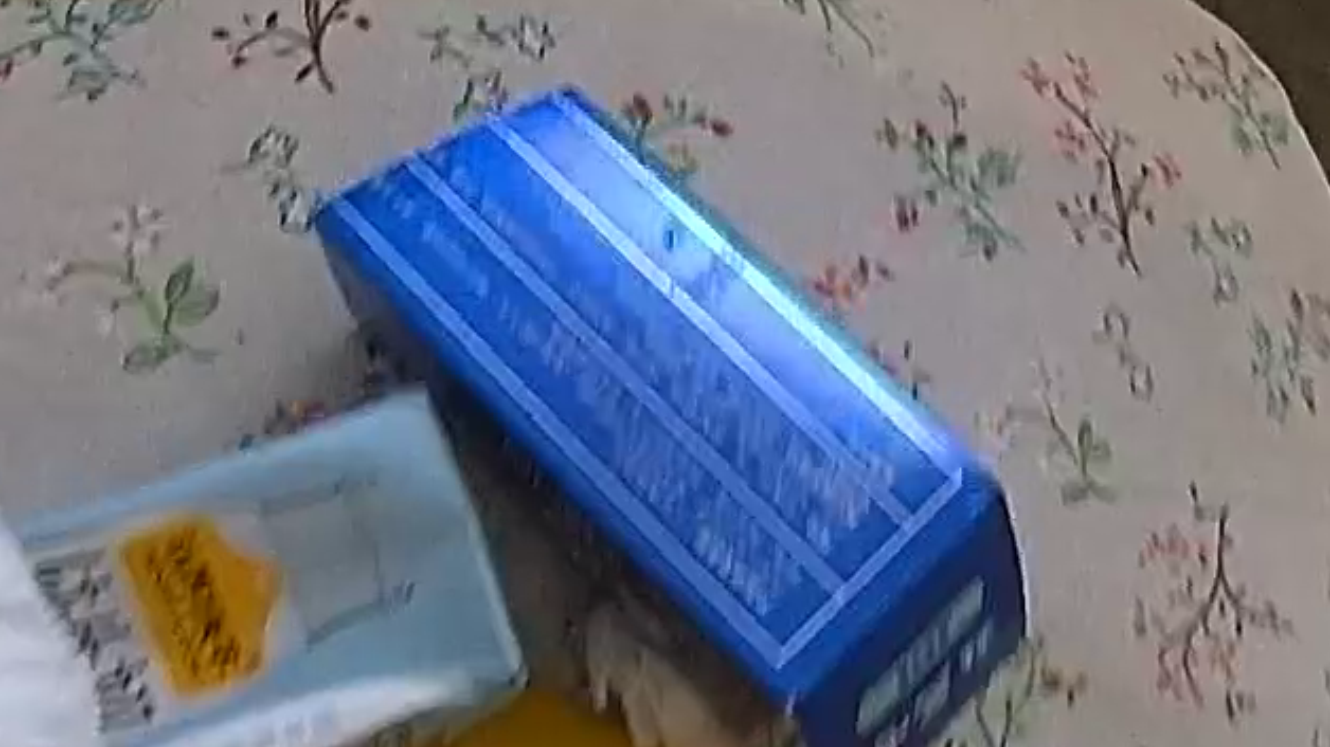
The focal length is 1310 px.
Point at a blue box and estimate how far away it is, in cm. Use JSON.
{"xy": [797, 508], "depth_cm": 19.6}
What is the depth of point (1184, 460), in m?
0.308
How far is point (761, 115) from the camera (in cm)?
28.3
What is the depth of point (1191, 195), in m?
0.331
